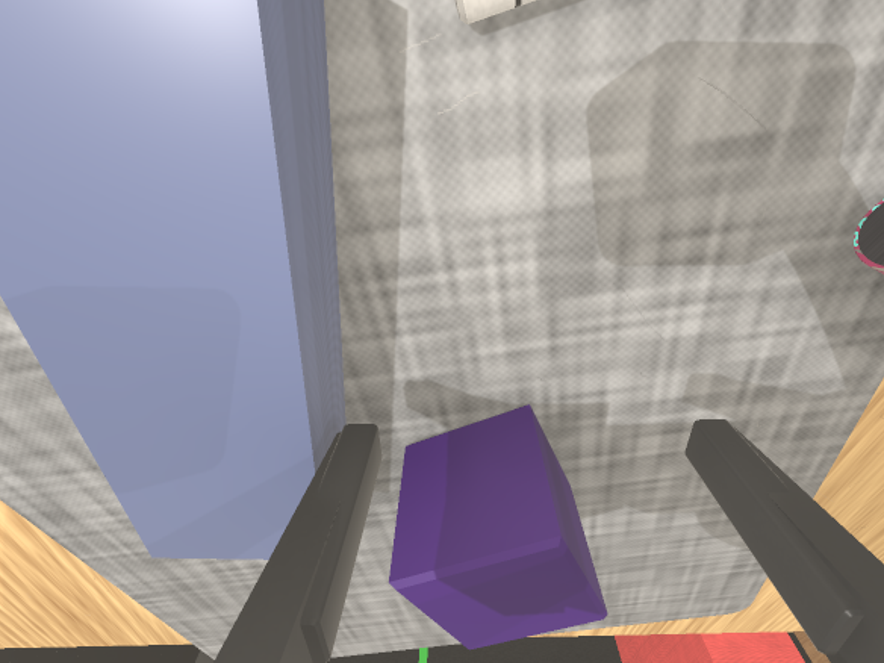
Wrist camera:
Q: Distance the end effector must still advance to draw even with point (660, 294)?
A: 0.9 inches
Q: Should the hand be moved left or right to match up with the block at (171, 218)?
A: left
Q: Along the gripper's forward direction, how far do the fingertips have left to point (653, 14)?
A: 0.6 inches
